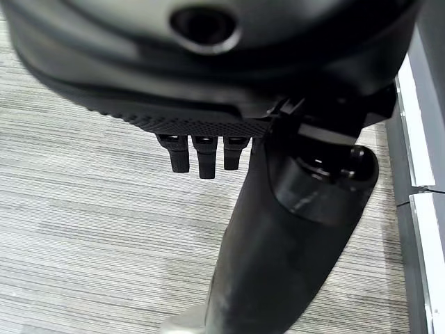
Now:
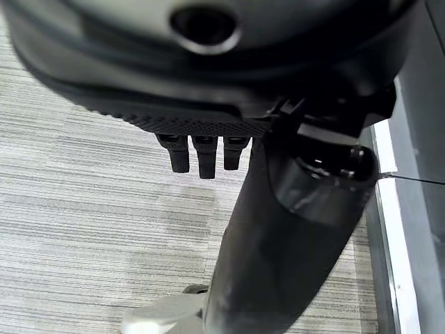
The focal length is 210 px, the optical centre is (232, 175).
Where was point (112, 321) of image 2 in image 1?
[141, 324]
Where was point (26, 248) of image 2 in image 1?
[66, 249]
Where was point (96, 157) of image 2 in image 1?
[131, 166]
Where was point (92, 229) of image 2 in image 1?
[126, 234]
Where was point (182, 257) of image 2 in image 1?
[207, 266]
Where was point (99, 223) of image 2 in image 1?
[132, 228]
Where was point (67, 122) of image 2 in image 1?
[107, 134]
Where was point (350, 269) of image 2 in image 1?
[381, 289]
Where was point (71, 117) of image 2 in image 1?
[111, 129]
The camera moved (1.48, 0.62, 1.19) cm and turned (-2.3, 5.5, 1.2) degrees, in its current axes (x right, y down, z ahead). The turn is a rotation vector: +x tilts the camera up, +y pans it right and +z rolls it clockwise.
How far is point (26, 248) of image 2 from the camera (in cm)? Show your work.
Same point in image 1: (66, 249)
Lens distortion: small
Without the rotation = (66, 249) rotated by (2.3, -5.5, -1.2) degrees = (35, 249)
Disparity in x = 35 − 26 = 9 px, too small to triangulate
Depth by eye ≈ 51.0 cm
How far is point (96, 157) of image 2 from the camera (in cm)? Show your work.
Same point in image 1: (131, 166)
Lens distortion: small
Without the rotation = (131, 166) rotated by (2.3, -5.5, -1.2) degrees = (104, 159)
Disparity in x = 104 − 96 = 8 px, too small to triangulate
Depth by eye ≈ 59.9 cm
